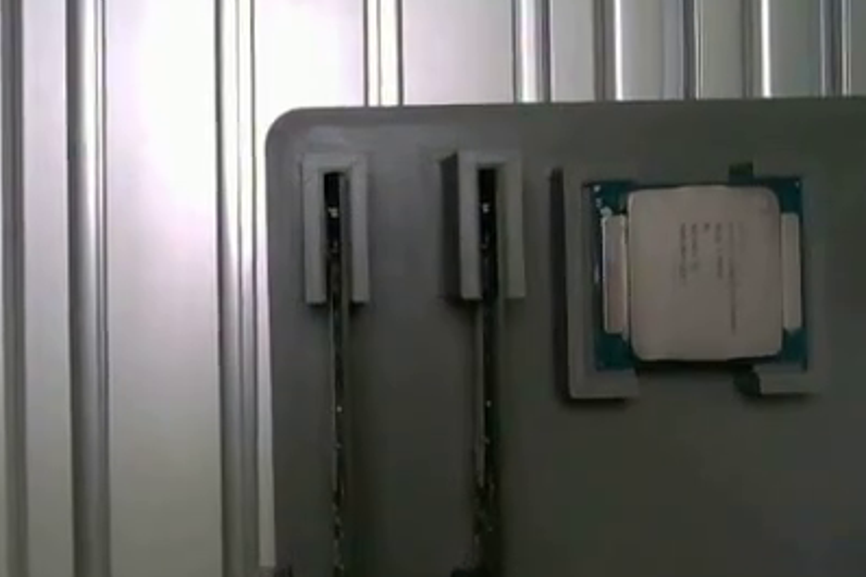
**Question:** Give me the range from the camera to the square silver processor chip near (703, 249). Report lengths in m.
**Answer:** It's 0.208 meters away.

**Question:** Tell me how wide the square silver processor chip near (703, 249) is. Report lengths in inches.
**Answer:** About 1.5 inches.

